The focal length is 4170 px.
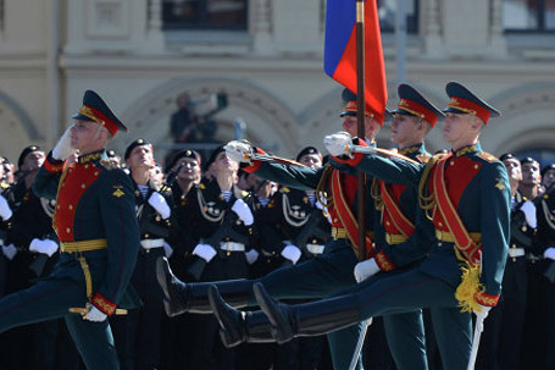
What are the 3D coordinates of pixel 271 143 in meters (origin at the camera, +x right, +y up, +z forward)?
(-0.08, 0.54, 53.85)

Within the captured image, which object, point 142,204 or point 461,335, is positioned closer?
point 461,335

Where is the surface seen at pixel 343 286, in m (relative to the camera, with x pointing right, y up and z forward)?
(0.34, -0.52, 21.48)

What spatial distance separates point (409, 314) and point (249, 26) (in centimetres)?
3399

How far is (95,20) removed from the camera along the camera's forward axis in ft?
177

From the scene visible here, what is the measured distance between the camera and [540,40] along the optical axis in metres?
55.9

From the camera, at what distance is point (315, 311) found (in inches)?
772

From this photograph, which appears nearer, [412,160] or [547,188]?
[412,160]

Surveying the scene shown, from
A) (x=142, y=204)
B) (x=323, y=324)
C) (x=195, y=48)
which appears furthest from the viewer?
(x=195, y=48)

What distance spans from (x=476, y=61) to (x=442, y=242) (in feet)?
113

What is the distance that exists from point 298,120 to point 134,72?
2196 mm

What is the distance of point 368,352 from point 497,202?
34.8 ft

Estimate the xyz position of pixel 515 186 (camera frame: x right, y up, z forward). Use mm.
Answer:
(1789, -9, 31364)

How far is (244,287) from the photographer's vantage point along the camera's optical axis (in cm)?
2101

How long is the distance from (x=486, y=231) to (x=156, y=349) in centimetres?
1007

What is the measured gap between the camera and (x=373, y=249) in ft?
70.0

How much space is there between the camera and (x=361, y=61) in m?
21.8

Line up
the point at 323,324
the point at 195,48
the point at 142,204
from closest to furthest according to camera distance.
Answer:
the point at 323,324, the point at 142,204, the point at 195,48

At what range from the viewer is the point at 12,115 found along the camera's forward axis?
54.1 m

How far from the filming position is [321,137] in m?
53.8

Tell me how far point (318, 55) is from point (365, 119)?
32.3m

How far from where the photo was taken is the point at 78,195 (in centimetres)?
2005
